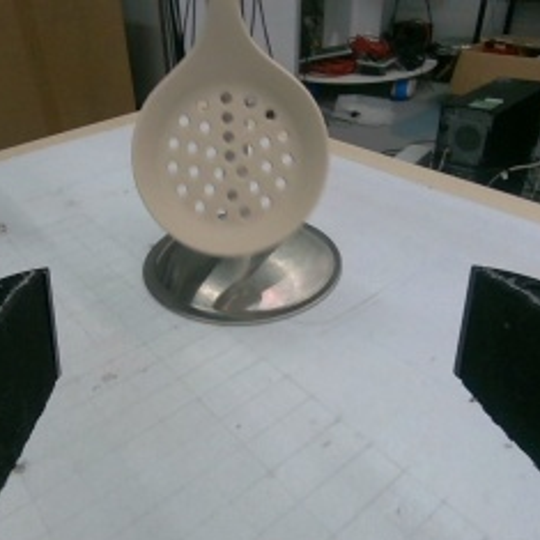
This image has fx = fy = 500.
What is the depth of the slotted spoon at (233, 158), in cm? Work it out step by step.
True size ≈ 12.0 cm
Opposite edges: (171, 77), (291, 234)
Size in the image = √((291 - 171)² + (234 - 77)²) = 198 px
Distance from the camera = focal length · true size / size in the image = 500 · 12.0 / 198 = 30.3 cm
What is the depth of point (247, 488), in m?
0.227
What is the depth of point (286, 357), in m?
0.293
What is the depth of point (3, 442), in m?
0.075
